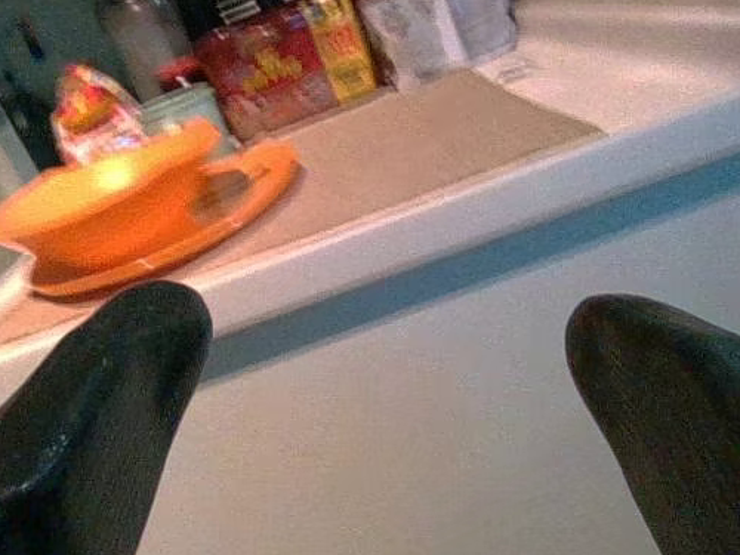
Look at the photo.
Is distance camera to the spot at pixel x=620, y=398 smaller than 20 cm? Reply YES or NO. YES
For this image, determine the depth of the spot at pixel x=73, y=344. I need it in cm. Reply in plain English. Along the camera's viewing axis, the spot at pixel x=73, y=344 is 7.3 cm out.
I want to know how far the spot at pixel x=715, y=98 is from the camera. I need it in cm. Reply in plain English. The estimated depth of the spot at pixel x=715, y=98 from the camera is 33.4 cm.
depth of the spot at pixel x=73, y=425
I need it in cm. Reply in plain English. The spot at pixel x=73, y=425 is at a depth of 6.2 cm.
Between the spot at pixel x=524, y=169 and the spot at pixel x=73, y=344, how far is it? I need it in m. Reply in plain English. A straight line from the spot at pixel x=73, y=344 to the spot at pixel x=524, y=169 would be 0.298 m long.
